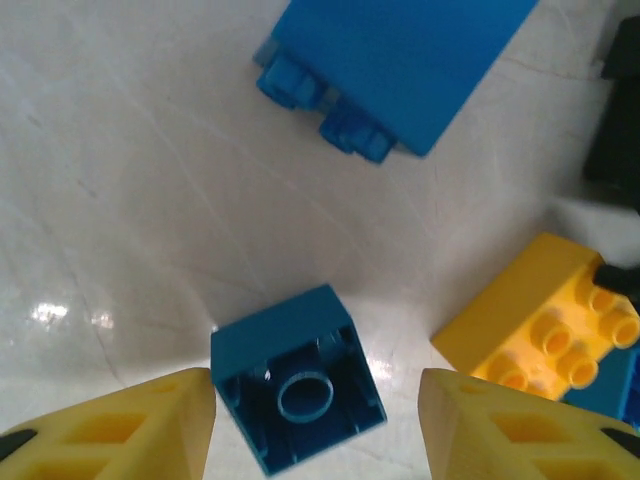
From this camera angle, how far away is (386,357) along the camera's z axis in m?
0.117

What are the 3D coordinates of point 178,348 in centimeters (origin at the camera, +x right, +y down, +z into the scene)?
(-3.5, 2.7, 10.0)

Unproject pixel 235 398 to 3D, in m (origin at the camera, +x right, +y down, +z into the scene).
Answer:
(-0.017, 0.033, 0.083)

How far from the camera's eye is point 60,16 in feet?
0.240

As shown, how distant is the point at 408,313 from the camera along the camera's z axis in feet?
0.375

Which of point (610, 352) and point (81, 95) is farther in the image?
point (610, 352)

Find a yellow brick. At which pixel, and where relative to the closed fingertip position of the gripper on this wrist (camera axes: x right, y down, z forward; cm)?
(545, 320), offset (6.0, -1.5, 0.9)

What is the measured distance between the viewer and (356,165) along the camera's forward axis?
9.6 centimetres

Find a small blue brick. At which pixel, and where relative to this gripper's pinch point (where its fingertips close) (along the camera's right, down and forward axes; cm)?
(295, 391), offset (-0.5, 0.0, 0.0)

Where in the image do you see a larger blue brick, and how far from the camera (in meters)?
(400,60), 0.059 meters

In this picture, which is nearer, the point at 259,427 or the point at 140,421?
the point at 140,421

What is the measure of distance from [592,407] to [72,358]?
153 mm

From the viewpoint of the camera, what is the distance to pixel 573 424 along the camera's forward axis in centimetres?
6.4

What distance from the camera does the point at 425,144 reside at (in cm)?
6.5

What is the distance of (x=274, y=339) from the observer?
0.086m

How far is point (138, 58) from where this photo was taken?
0.257ft

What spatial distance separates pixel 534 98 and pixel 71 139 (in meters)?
0.112

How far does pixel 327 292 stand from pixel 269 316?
0.015 meters

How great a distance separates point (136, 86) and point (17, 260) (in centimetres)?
4.6

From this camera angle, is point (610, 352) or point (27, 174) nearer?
point (27, 174)
